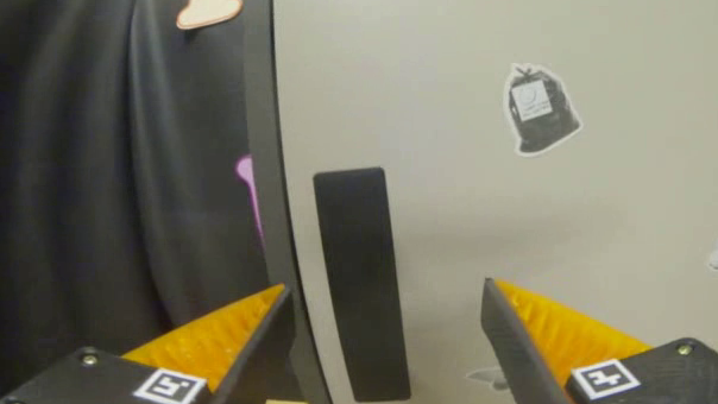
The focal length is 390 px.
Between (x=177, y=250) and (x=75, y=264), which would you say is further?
(x=177, y=250)

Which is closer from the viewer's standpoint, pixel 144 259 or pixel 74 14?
pixel 74 14

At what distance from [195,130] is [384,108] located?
714 mm

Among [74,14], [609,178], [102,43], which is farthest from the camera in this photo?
[102,43]

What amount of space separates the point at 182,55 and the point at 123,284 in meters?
0.612

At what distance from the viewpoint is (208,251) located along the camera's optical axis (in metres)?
0.817

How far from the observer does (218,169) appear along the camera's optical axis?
79.2 centimetres

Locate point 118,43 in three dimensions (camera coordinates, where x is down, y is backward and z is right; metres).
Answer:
(-0.402, -0.739, -0.599)

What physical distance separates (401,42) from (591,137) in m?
0.119

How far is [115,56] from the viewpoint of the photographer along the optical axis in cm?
73.8

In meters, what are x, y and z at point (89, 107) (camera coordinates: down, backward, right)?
(-0.202, -0.686, -0.600)

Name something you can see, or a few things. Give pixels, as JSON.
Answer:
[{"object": "shoe cabinet", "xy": [523, 49]}]

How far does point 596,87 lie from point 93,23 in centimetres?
96.4

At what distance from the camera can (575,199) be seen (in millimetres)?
185

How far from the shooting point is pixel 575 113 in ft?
0.587

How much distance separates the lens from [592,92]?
17.6 centimetres

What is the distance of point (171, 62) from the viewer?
773 millimetres

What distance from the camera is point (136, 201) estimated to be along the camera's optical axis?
80.8cm
